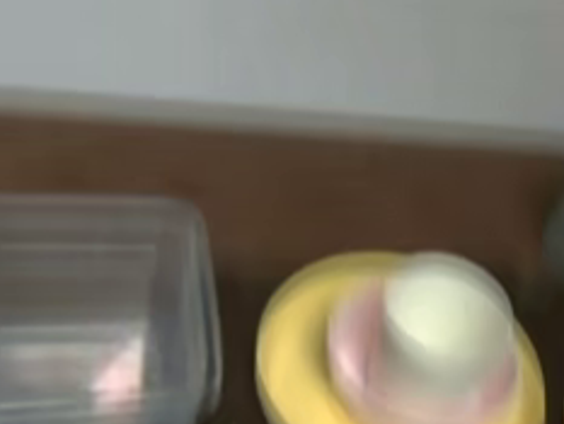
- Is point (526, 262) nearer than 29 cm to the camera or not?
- No
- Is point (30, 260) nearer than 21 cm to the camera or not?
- No
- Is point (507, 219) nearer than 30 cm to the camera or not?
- No
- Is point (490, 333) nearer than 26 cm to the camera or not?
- No
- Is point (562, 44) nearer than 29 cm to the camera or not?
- No
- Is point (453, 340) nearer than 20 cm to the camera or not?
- No
